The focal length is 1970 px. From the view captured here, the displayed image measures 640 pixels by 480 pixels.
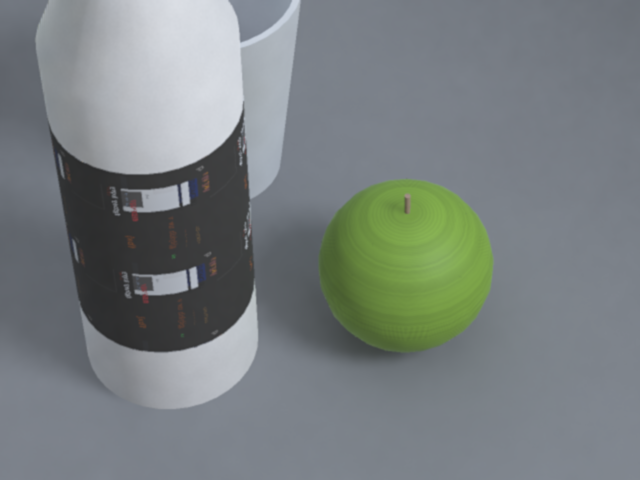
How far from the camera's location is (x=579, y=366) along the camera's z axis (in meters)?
0.865

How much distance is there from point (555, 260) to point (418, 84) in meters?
0.129

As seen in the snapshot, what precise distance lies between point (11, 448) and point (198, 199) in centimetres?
15.8

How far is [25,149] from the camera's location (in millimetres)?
955

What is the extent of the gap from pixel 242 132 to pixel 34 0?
295mm

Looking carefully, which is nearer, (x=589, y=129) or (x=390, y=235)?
(x=390, y=235)

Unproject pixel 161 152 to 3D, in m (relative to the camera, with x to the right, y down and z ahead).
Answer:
(-0.059, -0.032, 0.732)

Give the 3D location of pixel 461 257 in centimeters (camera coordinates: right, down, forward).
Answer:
(5.9, 0.7, 82.8)

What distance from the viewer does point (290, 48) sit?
0.872 m

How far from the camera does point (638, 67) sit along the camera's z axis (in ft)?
3.234

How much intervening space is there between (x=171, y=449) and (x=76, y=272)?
0.087 meters

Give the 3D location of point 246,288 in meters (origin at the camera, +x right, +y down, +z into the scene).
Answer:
(-0.031, 0.020, 0.829)

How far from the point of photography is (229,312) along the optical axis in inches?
32.40

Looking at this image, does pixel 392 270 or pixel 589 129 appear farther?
pixel 589 129

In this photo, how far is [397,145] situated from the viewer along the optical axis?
3.128 feet

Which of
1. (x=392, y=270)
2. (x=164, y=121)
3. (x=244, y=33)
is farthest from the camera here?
(x=244, y=33)

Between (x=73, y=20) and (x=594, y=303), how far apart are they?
29.9cm

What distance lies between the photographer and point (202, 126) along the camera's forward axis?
28.84 inches

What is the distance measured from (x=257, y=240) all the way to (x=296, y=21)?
11.0cm

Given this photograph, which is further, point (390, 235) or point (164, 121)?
point (390, 235)

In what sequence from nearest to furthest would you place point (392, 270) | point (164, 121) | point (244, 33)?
point (164, 121)
point (392, 270)
point (244, 33)

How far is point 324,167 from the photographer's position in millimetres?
945

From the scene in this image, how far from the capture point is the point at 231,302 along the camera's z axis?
32.27 inches
